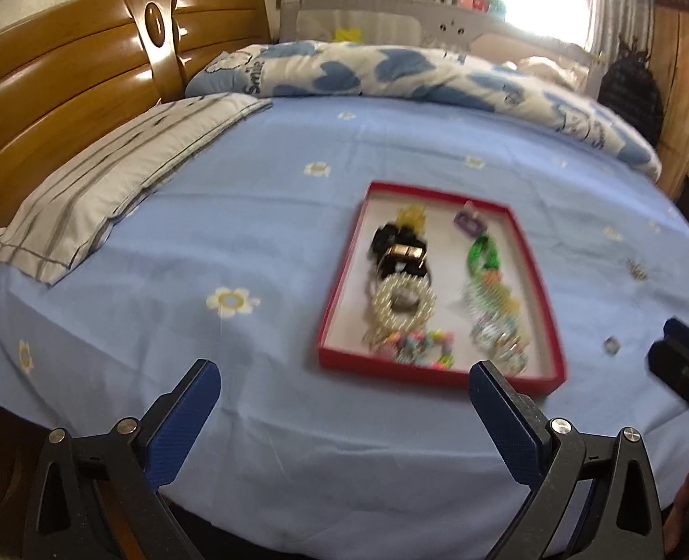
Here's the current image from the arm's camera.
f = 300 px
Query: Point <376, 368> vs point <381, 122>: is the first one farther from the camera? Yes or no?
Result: No.
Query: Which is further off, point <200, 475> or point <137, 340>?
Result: Point <137, 340>.
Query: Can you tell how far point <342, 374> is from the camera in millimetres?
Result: About 221mm.
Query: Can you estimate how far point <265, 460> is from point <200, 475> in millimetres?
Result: About 53mm.
